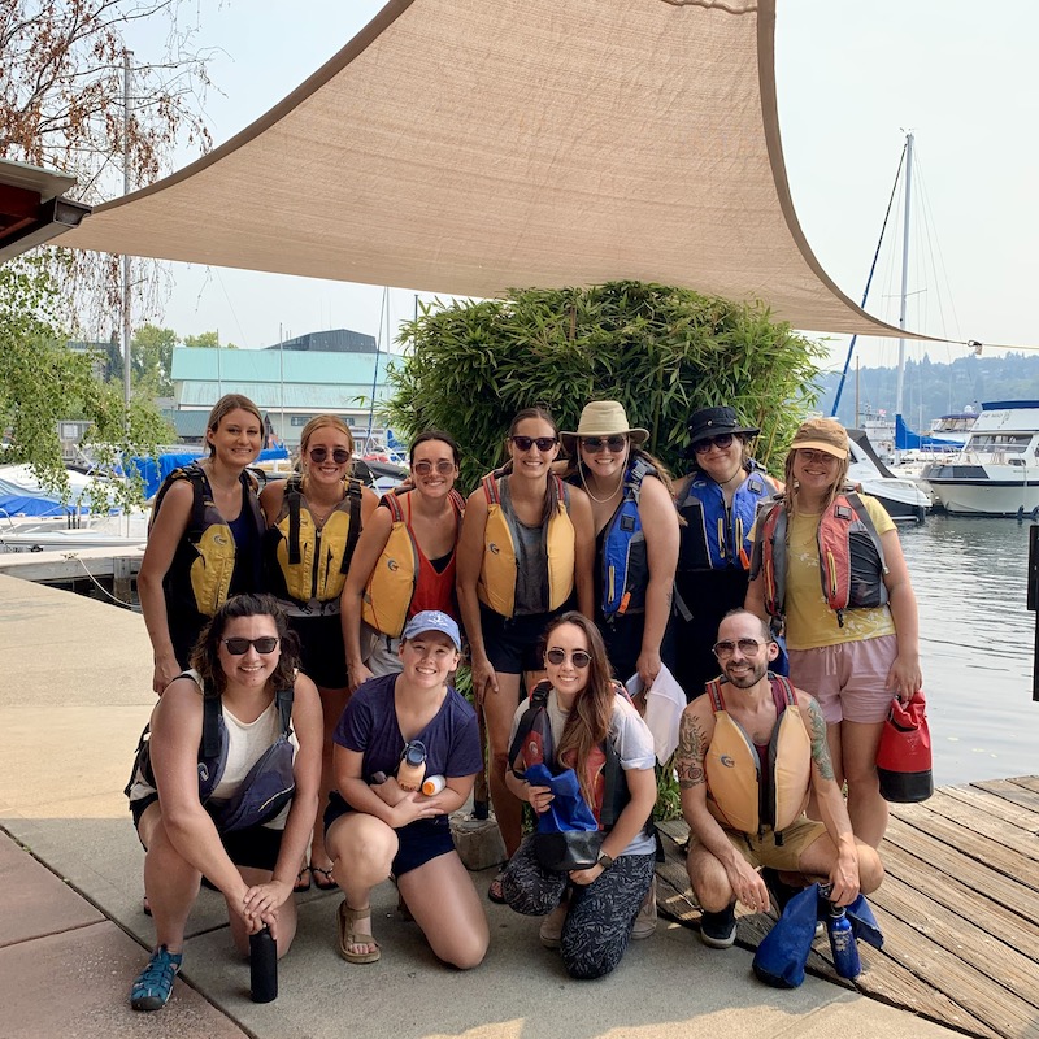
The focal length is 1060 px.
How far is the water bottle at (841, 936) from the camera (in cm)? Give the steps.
Opposite edges: (833, 903), (850, 980)
Real size ~ 24.1 cm
Size in the image = sqrt((850 - 833)**2 + (980 - 903)**2) = 79 px
Distance = focal length * real size / size in the image = 1060 * 24.1 / 79 = 323.4 cm
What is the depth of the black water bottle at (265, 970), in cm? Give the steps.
Opposite edges: (264, 928), (263, 1003)
Real size ~ 21.5 cm
Size in the image = sqrt((264 - 263)**2 + (1003 - 928)**2) = 75 px
Distance = focal length * real size / size in the image = 1060 * 21.5 / 75 = 303.9 cm
